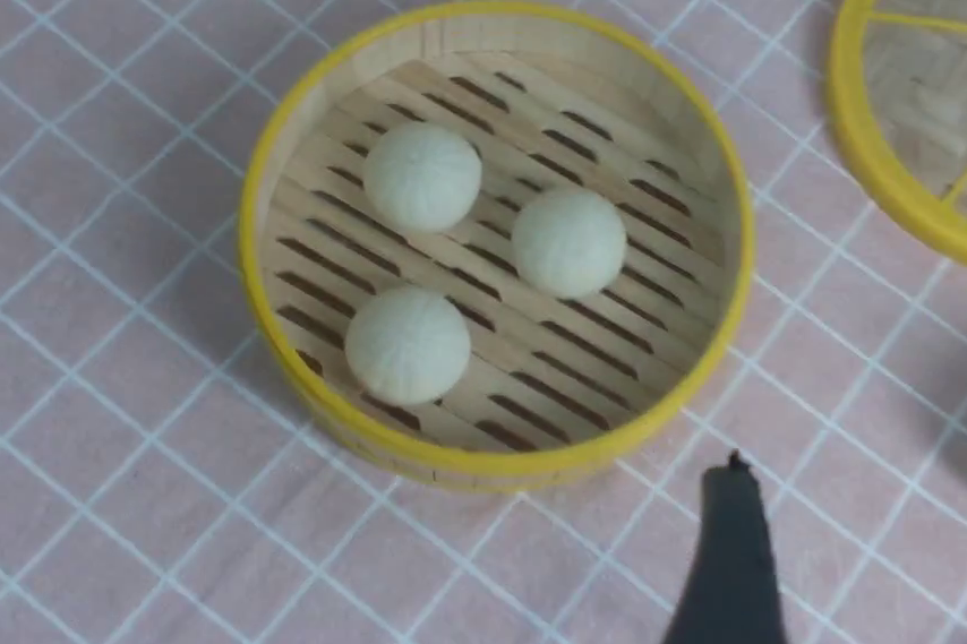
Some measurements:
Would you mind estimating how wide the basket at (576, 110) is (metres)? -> 0.217 m.
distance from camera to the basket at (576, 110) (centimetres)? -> 49.5 cm.
